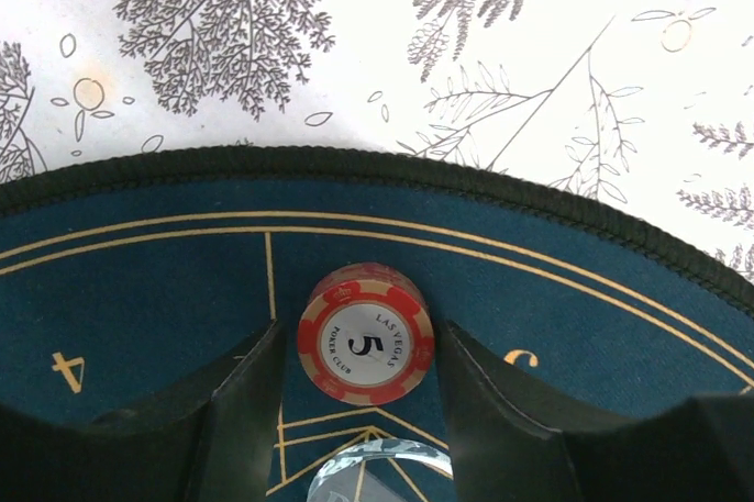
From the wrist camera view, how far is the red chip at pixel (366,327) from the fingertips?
0.6 inches
